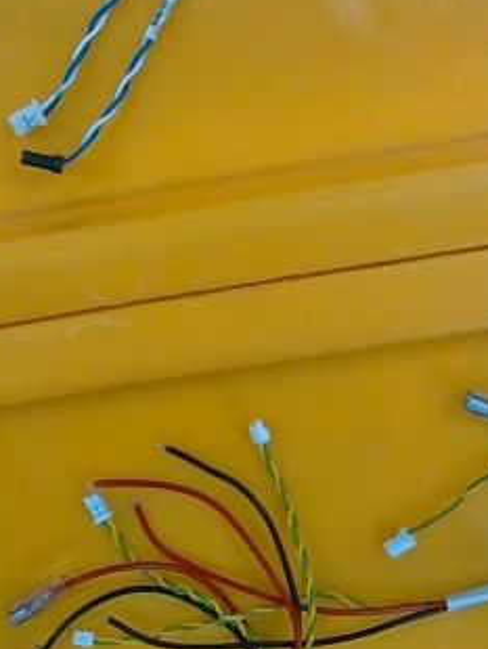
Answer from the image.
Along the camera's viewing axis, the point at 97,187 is 8.4 inches out.
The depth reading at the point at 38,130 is 8.3 inches.
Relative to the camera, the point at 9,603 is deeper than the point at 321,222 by 2.8 inches.
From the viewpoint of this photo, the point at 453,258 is 6.3 inches away.
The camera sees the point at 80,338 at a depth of 6.2 inches.
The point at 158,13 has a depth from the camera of 8.2 inches.
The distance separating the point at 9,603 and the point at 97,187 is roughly 4.8 inches.
